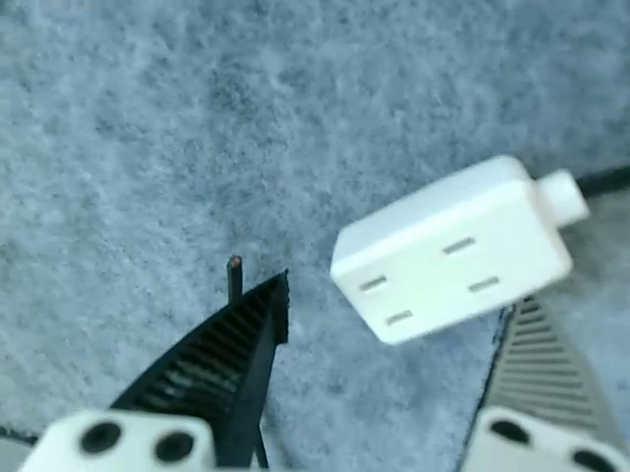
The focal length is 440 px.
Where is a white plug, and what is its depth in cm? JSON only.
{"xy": [471, 243], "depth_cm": 10.0}
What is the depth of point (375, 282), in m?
0.112
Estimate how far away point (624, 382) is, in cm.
13.8
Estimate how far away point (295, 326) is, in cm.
15.5
